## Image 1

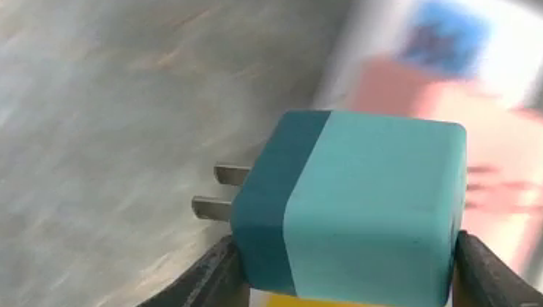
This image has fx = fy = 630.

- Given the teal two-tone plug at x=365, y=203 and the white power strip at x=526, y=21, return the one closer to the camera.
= teal two-tone plug
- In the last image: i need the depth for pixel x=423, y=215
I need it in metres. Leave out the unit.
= 0.118
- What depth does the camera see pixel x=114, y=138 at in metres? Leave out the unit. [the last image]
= 0.260
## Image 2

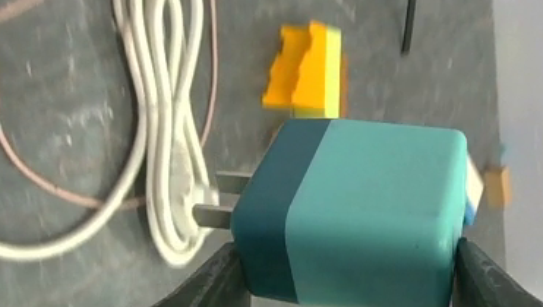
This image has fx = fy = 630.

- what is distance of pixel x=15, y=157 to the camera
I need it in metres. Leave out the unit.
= 0.345
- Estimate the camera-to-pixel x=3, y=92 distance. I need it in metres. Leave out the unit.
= 0.343
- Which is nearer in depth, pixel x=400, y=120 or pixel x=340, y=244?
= pixel x=340, y=244
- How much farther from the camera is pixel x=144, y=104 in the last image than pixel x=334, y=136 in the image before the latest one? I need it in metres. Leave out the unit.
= 0.251
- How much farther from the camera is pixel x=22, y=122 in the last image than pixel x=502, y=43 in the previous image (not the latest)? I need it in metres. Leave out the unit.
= 0.098
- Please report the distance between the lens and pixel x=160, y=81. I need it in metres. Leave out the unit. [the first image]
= 0.257
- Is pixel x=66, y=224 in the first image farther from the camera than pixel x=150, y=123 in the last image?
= No.
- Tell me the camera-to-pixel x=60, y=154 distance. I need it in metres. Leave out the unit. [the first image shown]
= 0.257
